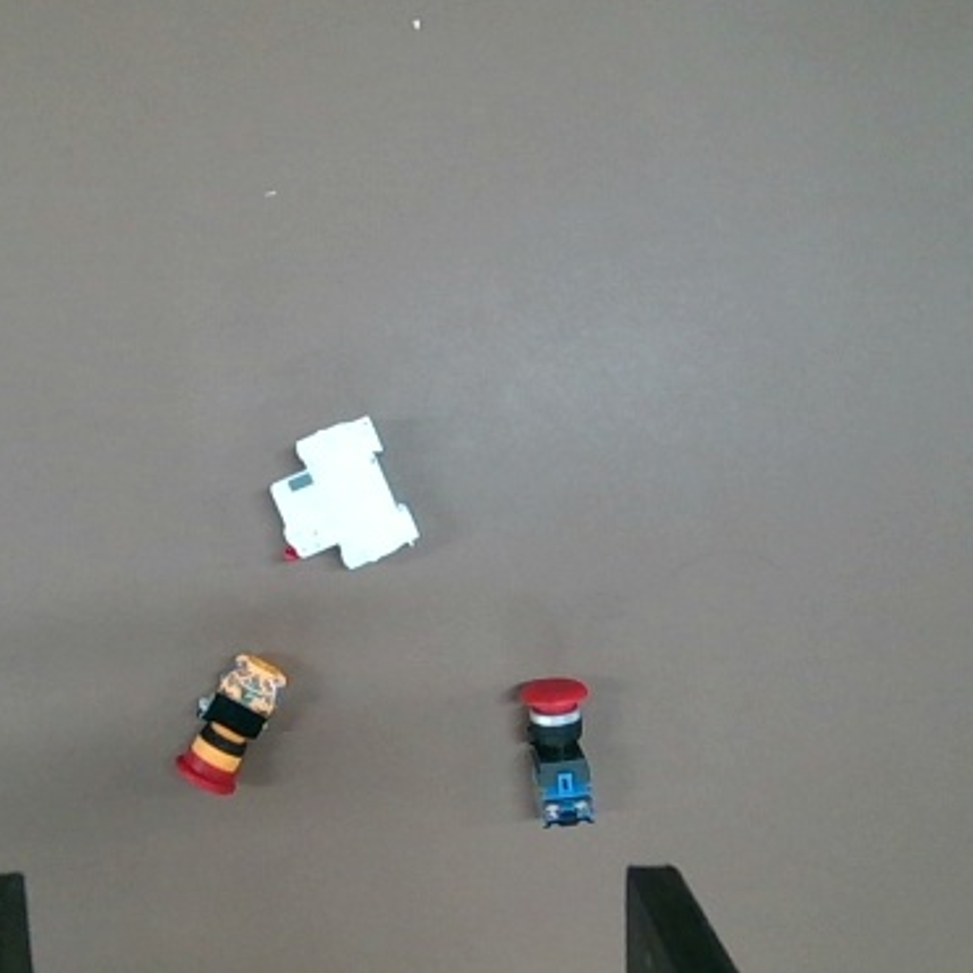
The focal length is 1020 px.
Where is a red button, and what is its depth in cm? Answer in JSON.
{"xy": [559, 746], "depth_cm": 57.0}
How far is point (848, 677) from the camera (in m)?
0.595
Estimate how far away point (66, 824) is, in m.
0.608
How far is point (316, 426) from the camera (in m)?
0.592
